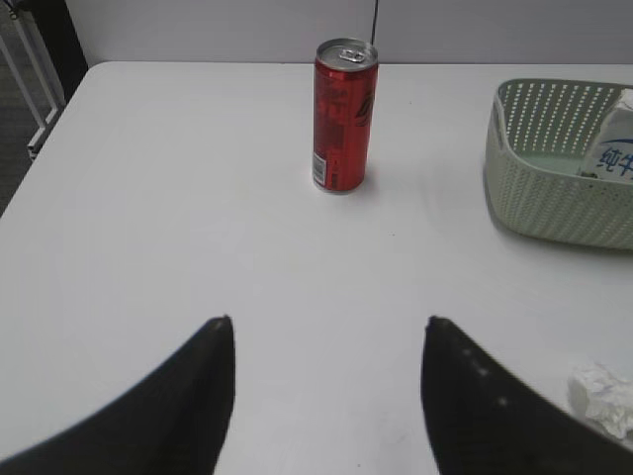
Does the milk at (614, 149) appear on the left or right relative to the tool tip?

right

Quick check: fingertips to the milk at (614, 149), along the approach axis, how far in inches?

About 13.9 inches along the axis.

